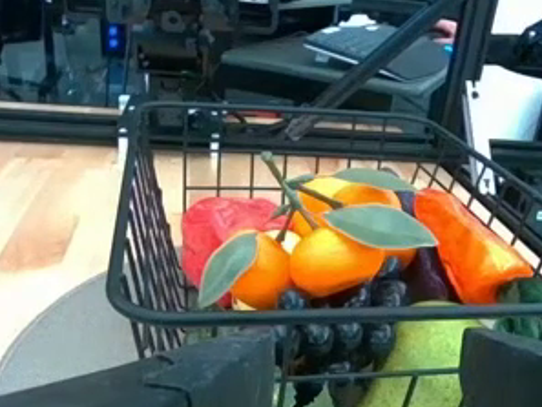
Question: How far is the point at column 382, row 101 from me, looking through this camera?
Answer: ~964 mm

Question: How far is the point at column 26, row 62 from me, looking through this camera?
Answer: ~3589 mm

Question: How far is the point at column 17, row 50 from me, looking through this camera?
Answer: ~3544 mm

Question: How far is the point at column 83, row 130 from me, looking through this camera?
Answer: ~768 mm

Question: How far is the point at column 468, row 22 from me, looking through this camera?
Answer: ~746 mm

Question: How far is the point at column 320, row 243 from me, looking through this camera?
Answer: ~272 mm

